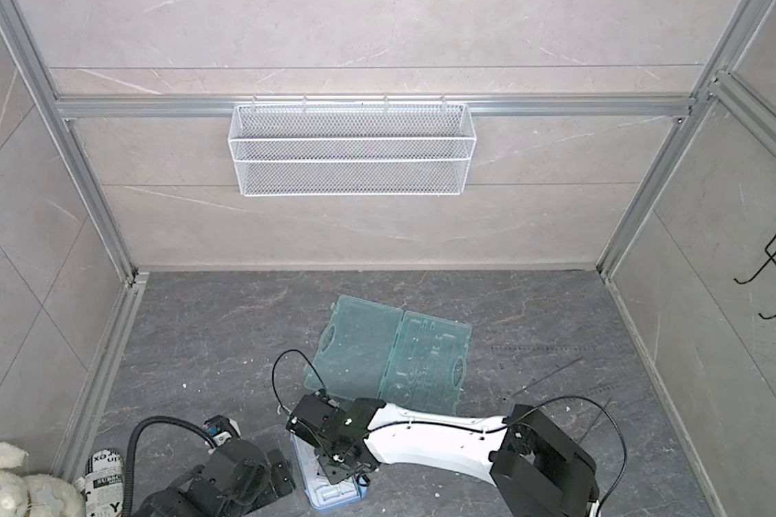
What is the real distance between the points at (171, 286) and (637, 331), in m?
1.109
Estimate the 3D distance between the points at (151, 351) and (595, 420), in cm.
92.2
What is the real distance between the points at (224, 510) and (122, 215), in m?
0.785
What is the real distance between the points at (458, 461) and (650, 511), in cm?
53.8
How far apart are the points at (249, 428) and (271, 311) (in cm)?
29.1
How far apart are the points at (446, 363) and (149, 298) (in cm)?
69.9
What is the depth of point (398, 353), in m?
1.070
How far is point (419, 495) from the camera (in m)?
0.882
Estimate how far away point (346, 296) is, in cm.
117.2
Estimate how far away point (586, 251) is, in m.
1.248
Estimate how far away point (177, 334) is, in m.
1.111
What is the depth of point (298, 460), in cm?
90.9
